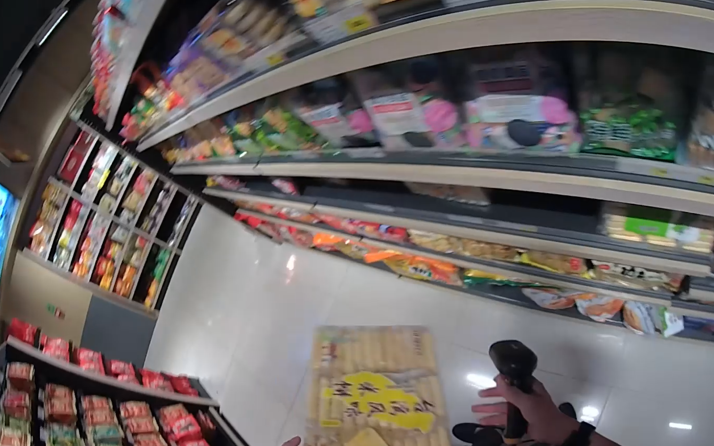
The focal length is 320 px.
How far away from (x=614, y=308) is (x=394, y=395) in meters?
0.946

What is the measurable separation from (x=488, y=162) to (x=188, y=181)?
1.806 meters

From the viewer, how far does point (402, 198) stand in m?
0.910

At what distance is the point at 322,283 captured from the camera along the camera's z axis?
2.169m

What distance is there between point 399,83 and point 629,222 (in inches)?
20.22

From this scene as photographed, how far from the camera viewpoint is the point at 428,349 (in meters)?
0.480

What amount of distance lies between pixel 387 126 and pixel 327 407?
1.471 feet

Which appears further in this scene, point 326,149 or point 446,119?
point 326,149

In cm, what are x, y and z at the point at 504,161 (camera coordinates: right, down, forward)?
(23.6, -9.9, 47.0)

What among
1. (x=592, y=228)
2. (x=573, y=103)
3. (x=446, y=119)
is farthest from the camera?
(x=592, y=228)

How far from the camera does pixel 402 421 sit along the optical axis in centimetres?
38.7

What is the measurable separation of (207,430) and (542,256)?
7.663ft

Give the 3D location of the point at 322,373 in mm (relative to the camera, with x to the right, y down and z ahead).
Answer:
(-54, 227, 446)

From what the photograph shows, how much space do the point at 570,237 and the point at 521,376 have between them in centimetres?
38.6

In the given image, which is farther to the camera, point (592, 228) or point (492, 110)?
point (592, 228)

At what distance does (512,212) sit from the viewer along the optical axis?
703 millimetres

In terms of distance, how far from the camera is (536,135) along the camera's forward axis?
0.377m

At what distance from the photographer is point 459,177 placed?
2.244 ft

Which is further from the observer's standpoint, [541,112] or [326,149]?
[326,149]

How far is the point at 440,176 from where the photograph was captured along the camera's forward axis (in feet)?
2.398

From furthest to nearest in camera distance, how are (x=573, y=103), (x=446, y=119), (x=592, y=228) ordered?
1. (x=592, y=228)
2. (x=446, y=119)
3. (x=573, y=103)

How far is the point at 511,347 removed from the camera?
0.426m

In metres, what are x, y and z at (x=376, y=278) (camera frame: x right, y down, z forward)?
(0.108, 0.313, 1.792)
